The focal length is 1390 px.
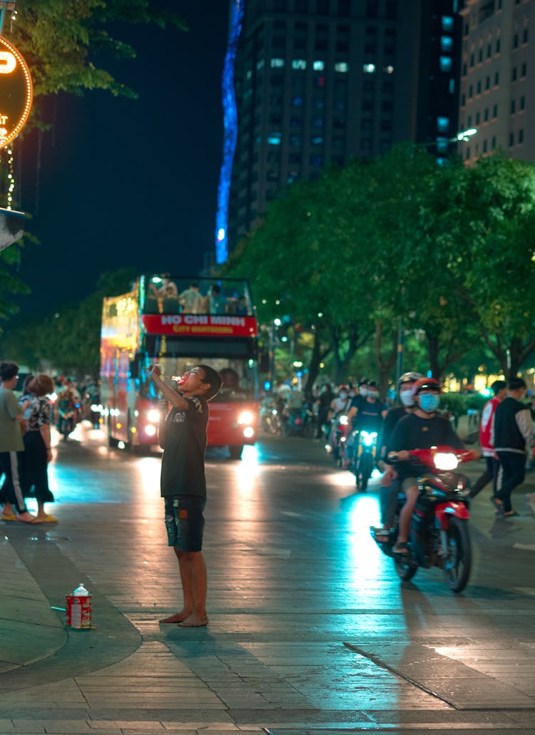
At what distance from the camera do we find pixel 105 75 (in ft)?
56.3

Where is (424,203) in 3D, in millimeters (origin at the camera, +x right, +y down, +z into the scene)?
(4340, -4548, 38406)

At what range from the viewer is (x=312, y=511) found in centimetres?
1916

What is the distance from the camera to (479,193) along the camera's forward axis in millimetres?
38625

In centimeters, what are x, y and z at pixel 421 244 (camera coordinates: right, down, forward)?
(430, -342, 3859)

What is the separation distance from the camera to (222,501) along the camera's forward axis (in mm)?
20047

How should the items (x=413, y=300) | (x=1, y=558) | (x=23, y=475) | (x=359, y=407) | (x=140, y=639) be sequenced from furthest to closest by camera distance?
(x=413, y=300) > (x=359, y=407) > (x=23, y=475) > (x=1, y=558) > (x=140, y=639)

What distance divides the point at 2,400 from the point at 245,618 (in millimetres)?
6032

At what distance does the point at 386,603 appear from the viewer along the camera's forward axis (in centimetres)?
1087

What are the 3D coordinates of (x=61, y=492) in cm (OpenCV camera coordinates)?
(-311, 190, 2094)

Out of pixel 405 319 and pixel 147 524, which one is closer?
pixel 147 524

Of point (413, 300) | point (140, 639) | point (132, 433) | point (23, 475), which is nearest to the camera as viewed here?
point (140, 639)

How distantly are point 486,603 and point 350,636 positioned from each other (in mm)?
2051

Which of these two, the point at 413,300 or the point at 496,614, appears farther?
the point at 413,300

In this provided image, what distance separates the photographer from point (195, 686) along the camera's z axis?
294 inches

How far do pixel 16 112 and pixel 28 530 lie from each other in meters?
7.70

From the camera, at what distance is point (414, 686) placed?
25.0ft

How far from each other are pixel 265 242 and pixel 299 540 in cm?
4991

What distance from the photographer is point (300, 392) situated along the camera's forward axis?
49.6m

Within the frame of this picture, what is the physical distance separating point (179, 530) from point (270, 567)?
11.1ft

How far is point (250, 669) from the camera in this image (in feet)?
26.4

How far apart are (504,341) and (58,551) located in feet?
107

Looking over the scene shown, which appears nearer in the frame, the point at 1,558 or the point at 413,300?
the point at 1,558
